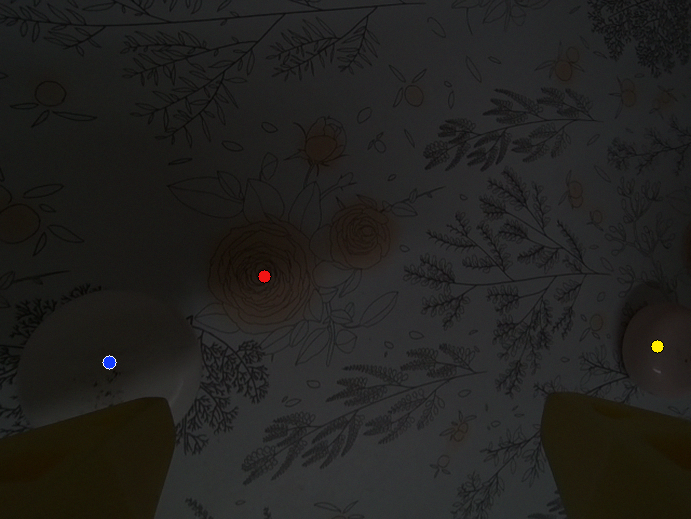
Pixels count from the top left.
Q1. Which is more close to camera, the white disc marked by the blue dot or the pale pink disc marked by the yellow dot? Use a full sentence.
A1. Depth-wise, of the white disc marked by the blue dot and the pale pink disc marked by the yellow dot, the nearer is the white disc.

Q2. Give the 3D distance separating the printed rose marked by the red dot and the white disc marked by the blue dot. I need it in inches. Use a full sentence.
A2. The distance separating the printed rose marked by the red dot and the white disc marked by the blue dot is roughly 2 inches.

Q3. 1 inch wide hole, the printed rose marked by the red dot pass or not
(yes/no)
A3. No.

